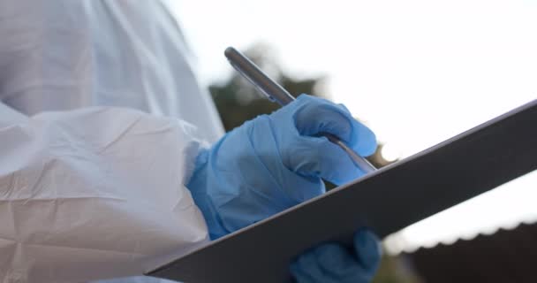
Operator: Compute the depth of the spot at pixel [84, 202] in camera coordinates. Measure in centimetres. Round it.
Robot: 50
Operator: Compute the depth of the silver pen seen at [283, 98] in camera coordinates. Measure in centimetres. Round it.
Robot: 58
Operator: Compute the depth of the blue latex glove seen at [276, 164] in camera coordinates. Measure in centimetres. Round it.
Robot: 53
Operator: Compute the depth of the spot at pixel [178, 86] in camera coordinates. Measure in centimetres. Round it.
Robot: 72
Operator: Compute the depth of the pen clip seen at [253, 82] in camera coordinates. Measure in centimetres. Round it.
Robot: 59
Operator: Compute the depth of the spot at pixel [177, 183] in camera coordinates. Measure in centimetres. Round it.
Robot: 53
